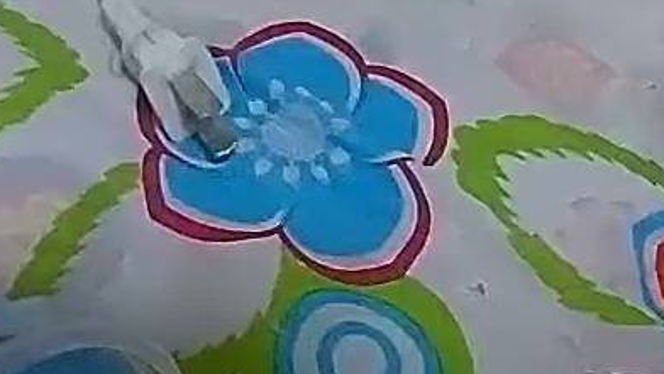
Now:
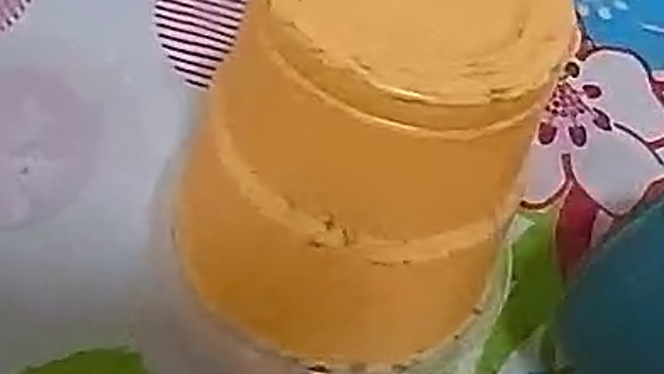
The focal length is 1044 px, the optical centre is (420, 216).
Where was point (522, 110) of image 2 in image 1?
out of view
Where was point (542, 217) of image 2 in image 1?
out of view
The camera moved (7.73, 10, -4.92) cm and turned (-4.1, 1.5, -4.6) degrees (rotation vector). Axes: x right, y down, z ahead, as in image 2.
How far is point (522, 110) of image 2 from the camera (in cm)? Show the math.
Same point in image 1: out of view, so can't triangulate
Estimated depth: about 16.1 cm
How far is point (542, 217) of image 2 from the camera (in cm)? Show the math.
Same point in image 1: out of view, so can't triangulate
Estimated depth: about 24.5 cm
